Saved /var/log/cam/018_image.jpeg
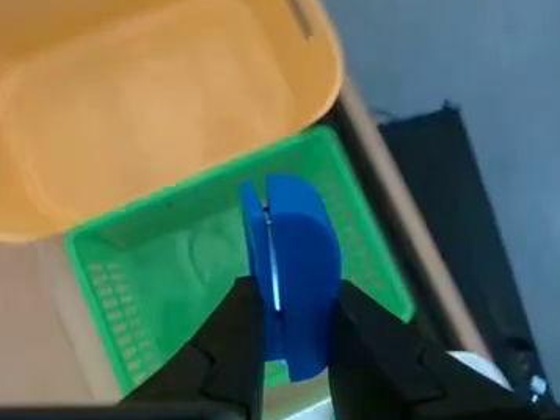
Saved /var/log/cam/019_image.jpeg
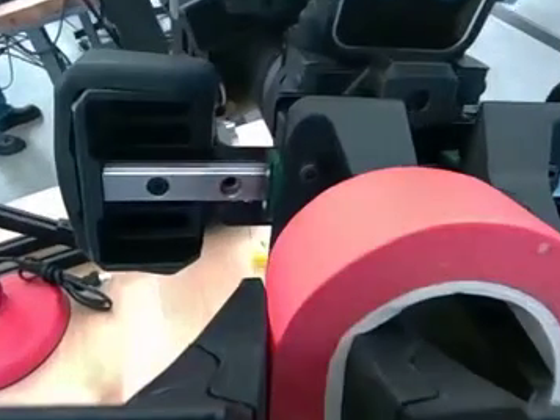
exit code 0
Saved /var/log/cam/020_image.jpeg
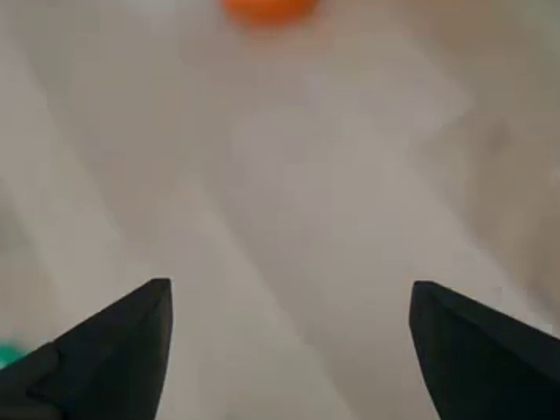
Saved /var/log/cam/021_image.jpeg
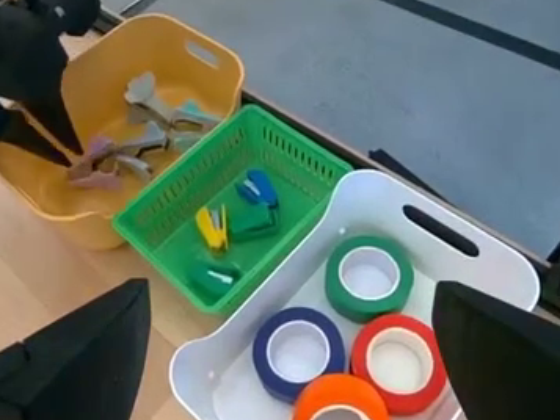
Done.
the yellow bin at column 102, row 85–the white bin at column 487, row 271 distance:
36.0 cm
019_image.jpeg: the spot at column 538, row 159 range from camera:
13.4 cm
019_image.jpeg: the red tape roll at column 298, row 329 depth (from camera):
7.8 cm
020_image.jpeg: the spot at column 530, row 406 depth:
7.0 cm
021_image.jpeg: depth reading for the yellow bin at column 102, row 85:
46.4 cm
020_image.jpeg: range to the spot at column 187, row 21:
30.5 cm
